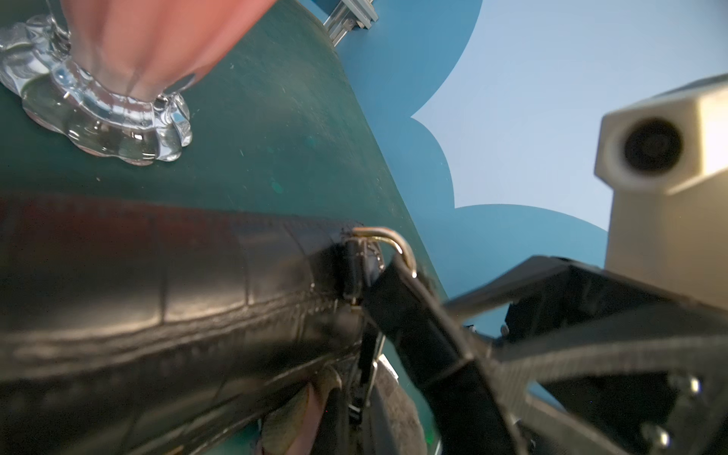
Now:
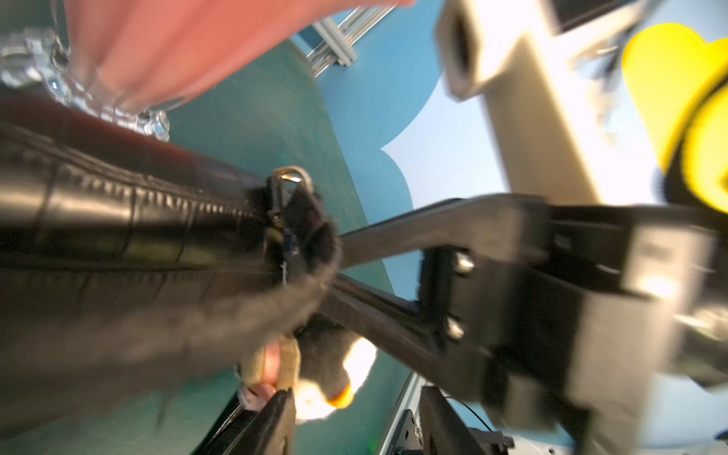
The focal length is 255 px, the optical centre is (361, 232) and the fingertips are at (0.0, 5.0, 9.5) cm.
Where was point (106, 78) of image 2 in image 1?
[110, 58]
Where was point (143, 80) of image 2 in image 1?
[150, 54]
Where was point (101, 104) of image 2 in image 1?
[111, 92]
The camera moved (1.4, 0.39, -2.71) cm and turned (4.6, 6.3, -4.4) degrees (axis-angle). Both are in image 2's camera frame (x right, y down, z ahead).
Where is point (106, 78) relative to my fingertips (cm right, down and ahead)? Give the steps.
Same point in image 1: (110, 58)
Lens distortion: small
With the camera's turn undone = (110, 58) rotated by (-4.6, -6.3, 4.4) degrees = (80, 48)
Shift in y = 48 - 78 = -30 px
Pixels from centre = 48 - 232 = -184 px
Depth = (focal length × move down - pixels from centre × move ahead) / shift = (255 × 0.39 - (-184) × (-2.71)) / (-30) = (99.45 - 498.64) / (-30) = -399.19 / (-30) = 13.3 cm
Right of the camera ≈ -13.3 cm
Down from the camera ≈ -7.6 cm
From the fingertips = (right, down, depth) - fingertips = (-13.3, -7.6, 13.3) - (0.0, 5.0, 9.5) = (-13.3, -12.6, 3.8) cm
If I closed now, would that point be between the fingertips? no
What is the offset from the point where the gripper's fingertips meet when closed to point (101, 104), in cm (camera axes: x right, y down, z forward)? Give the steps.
Same point in image 1: (111, 92)
Lens distortion: small
With the camera's turn undone = (111, 92) rotated by (-4.6, -6.3, 4.4) degrees = (75, 82)
Shift in x = 75 - 101 = -26 px
Pixels from centre = 75 - 361 = -286 px
Depth = (focal length × move right - pixels from centre × move ahead) / shift = (255 × 1.4 - (-286) × (-2.71)) / (-26) = (357 - 775.06) / (-26) = -418.06 / (-26) = 16.1 cm
Right of the camera ≈ -16.5 cm
Down from the camera ≈ -7.7 cm
From the fingertips = (right, down, depth) - fingertips = (-16.5, -7.7, 16.1) - (0.0, 5.0, 9.5) = (-16.5, -12.7, 6.6) cm
If I closed now, would that point be between the fingertips? no
